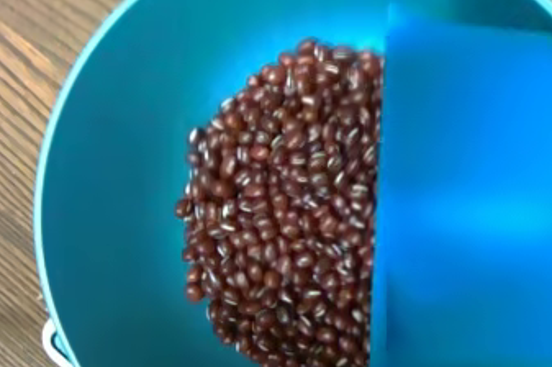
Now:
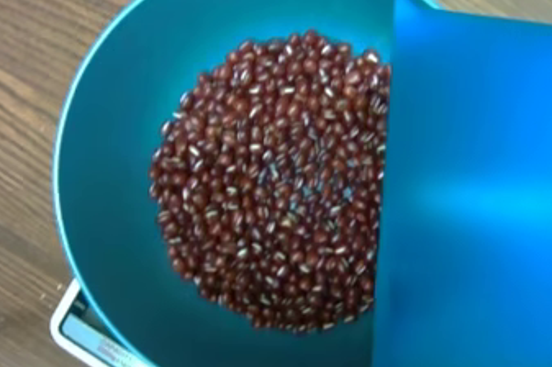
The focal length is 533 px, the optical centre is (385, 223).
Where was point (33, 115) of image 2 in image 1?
[49, 90]
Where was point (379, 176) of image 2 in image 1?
hidden
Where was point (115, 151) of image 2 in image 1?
[122, 157]
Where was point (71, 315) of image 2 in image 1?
hidden
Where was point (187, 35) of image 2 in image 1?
[226, 20]
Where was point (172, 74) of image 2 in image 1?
[204, 67]
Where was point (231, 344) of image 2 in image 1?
out of view
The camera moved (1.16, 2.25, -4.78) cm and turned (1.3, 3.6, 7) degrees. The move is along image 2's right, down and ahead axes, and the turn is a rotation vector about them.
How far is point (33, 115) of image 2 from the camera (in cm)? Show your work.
Same point in image 1: (49, 90)
Lens distortion: small
Without the rotation = (49, 90) rotated by (-1.3, -3.6, -7) degrees = (-12, 143)
Parallax in x = -12 - 33 = -45 px
Pixels from centre = -12 - 385 = -397 px
Depth = (focal length * move right - pixels from centre * move ahead) / parallax = (533 * 1.16 - (-397) * (-4.78)) / (-45) = (618.28 - 1897.66) / (-45) = -1279.38 / (-45) = 28.4 cm
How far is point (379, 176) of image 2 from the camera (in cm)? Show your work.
Same point in image 1: hidden, so can't triangulate
Depth by eye: about 24.1 cm
